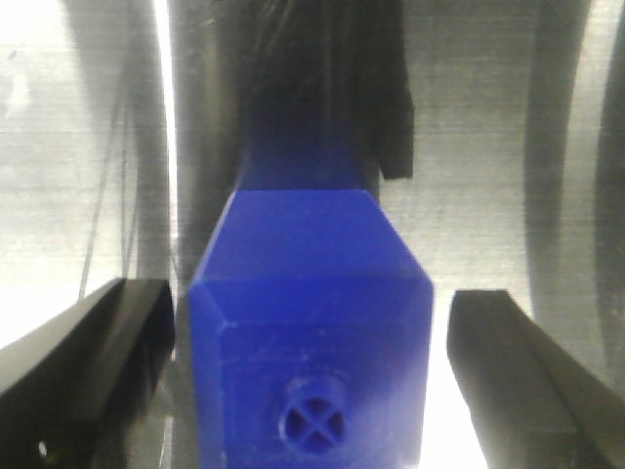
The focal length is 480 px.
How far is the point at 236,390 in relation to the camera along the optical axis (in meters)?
0.085

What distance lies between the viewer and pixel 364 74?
0.465 feet

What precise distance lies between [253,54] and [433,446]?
15.0 cm

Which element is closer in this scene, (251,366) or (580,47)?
(251,366)

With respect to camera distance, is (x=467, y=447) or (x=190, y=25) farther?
(x=467, y=447)

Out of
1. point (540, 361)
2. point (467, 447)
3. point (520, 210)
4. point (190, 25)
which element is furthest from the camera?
point (467, 447)

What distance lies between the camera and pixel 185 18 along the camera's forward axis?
0.437 ft

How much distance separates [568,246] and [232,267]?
0.396 ft

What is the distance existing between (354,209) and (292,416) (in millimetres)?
61

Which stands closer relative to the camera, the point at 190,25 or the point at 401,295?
the point at 401,295

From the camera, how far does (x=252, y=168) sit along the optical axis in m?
0.147

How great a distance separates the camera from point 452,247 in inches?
6.19

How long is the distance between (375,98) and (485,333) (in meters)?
0.078

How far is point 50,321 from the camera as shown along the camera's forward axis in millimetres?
89

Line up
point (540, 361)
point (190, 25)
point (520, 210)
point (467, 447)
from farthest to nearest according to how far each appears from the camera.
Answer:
point (467, 447)
point (520, 210)
point (190, 25)
point (540, 361)

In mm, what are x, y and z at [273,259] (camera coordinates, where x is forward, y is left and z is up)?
(97, 5, -9)

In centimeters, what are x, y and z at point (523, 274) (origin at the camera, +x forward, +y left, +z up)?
(16.1, -7.4, -2.0)

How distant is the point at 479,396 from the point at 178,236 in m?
0.098

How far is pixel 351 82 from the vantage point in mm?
142

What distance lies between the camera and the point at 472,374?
0.096 metres

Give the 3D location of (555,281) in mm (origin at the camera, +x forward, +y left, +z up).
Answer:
(163, -85, -23)

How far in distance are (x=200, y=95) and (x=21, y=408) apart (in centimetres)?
9.5

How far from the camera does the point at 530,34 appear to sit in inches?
5.62
